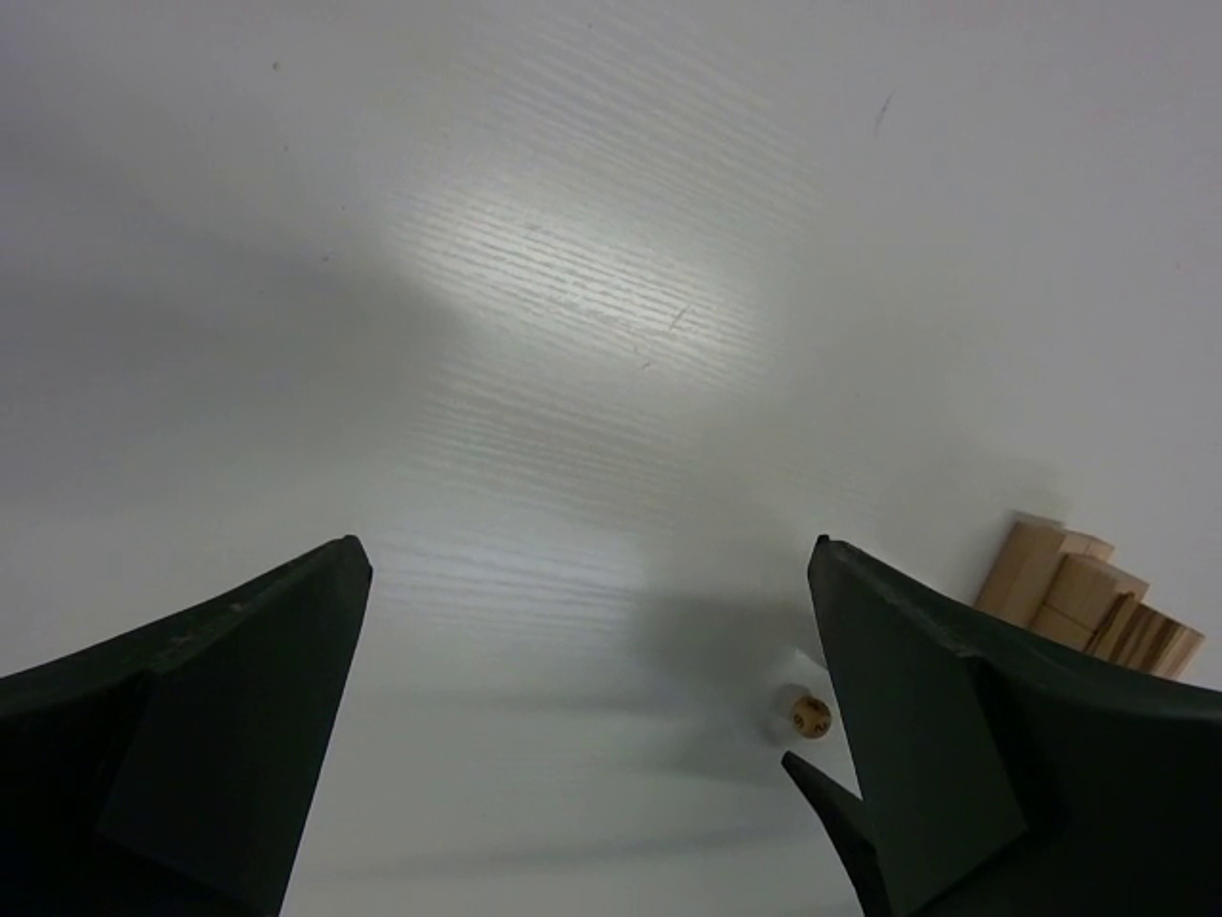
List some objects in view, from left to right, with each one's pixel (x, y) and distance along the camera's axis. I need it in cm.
1. wooden block: [1028, 562]; 40.5 cm
2. wooden block: [1083, 589]; 38.6 cm
3. wooden block: [1137, 637]; 36.9 cm

